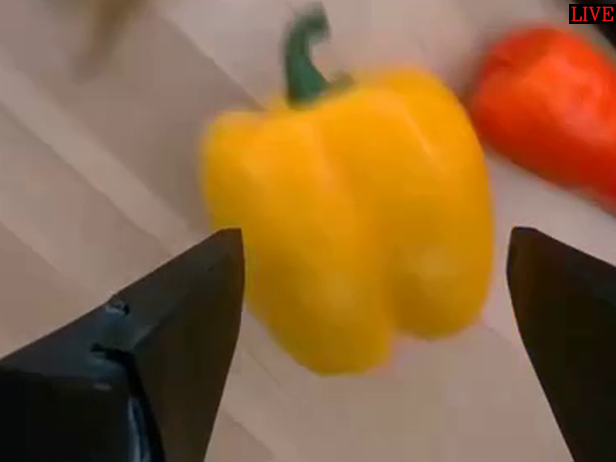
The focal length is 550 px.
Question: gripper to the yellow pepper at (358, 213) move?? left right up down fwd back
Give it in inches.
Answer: left by 0.1 inches, up by 0.1 inches and forward by 0.7 inches

